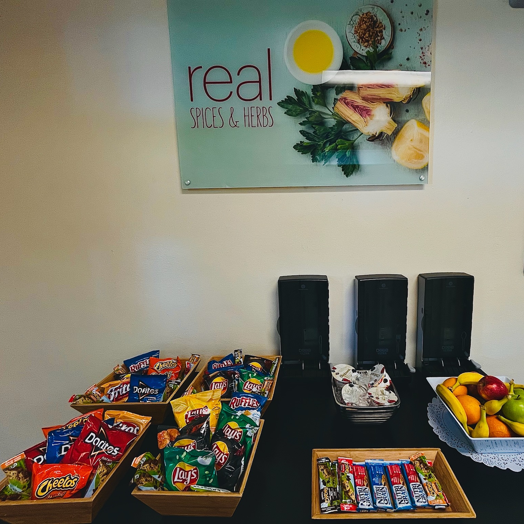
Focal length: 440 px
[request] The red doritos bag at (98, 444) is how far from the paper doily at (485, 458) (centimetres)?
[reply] 82.7
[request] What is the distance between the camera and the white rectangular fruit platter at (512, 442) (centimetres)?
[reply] 95.7
